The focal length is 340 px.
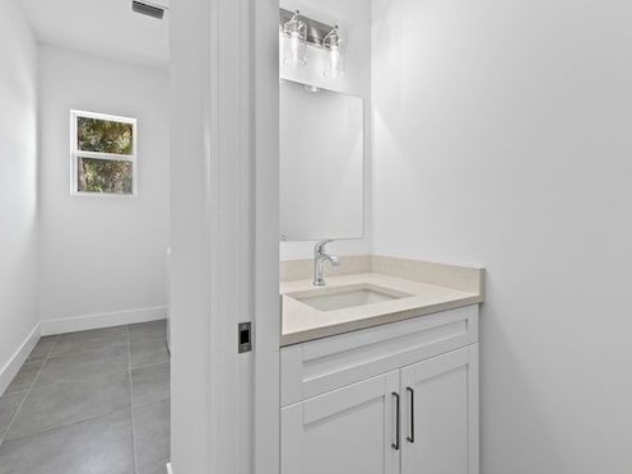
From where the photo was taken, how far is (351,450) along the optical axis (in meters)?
1.05

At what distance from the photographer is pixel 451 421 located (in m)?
1.31

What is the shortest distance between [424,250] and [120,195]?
3230 millimetres

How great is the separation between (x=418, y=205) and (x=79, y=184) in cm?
336

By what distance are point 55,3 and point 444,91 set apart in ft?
9.94

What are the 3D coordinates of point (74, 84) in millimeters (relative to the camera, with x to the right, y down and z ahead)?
(-2389, -1507, 3275)

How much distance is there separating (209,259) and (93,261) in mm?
3373

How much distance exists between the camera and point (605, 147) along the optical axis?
1.07m

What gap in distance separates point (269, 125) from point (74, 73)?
3628 mm

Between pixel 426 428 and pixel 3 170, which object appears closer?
pixel 426 428

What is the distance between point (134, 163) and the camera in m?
3.56

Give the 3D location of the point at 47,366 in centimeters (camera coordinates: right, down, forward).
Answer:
(-204, 98, 258)

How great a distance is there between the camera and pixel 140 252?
3.69 meters

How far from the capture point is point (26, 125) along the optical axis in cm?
273

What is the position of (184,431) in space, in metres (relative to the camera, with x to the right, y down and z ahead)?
(-0.44, 0.65, 1.15)

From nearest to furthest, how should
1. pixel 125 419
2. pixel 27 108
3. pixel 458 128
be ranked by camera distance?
pixel 458 128 < pixel 125 419 < pixel 27 108

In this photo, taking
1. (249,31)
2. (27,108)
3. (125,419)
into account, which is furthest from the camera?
(27,108)

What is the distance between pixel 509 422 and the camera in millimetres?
1336

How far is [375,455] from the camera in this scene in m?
1.10

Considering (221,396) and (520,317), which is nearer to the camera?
(221,396)

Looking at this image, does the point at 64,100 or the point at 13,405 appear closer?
the point at 13,405

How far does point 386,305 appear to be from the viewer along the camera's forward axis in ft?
3.99

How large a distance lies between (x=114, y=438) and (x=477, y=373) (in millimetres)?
1791
